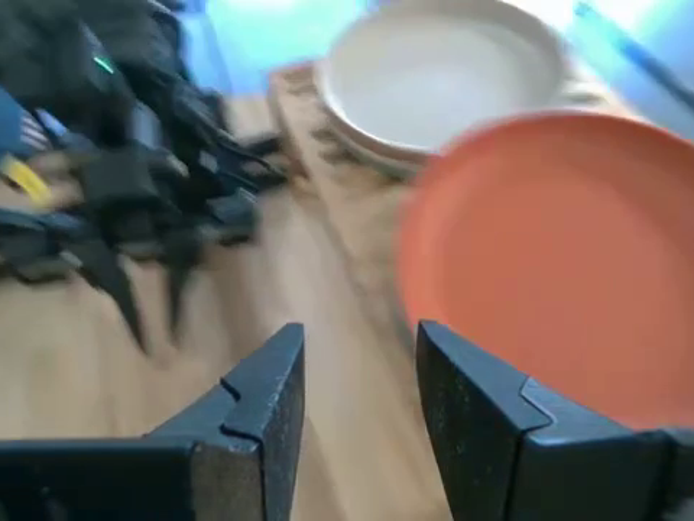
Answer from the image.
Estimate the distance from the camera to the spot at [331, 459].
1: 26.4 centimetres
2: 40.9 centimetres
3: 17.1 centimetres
2
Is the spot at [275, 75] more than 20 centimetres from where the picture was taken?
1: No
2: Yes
2
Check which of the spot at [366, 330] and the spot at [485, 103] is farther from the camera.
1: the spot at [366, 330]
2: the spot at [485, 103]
1
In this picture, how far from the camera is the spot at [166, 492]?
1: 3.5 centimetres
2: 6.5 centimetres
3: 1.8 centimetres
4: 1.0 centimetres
1
